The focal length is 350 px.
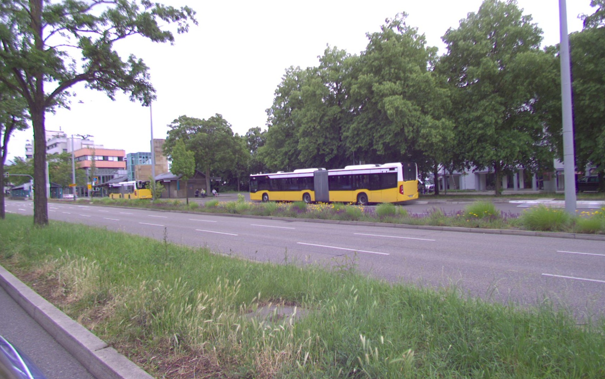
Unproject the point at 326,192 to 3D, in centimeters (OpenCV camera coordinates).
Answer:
(199, 23, 2942)

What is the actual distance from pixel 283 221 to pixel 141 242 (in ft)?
35.0

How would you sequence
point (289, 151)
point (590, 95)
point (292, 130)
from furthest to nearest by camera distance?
point (292, 130) → point (289, 151) → point (590, 95)

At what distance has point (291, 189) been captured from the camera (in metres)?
32.6

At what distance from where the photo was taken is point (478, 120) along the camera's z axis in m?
26.9

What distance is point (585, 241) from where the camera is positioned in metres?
9.96

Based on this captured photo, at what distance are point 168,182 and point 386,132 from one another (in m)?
39.0

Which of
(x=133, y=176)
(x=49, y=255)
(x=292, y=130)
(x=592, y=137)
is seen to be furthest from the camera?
(x=133, y=176)

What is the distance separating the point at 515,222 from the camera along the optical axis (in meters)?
13.1

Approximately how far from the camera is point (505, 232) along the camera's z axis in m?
11.9

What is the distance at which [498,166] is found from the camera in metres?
29.3

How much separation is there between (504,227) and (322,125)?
71.6 ft

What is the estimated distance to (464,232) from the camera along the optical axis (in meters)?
12.5

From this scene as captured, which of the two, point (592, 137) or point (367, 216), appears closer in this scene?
point (367, 216)

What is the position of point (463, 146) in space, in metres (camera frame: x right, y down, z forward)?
(12.80, -3.34, 27.96)

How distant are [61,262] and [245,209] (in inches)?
658

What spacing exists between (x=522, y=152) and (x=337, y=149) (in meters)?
15.6

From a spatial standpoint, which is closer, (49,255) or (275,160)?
(49,255)

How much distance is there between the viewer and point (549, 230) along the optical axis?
11544 mm

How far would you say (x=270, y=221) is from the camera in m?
19.1

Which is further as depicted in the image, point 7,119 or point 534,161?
point 534,161

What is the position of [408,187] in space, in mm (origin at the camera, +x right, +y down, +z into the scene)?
(7611, -161, 25008)

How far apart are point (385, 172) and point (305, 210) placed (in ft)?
26.4
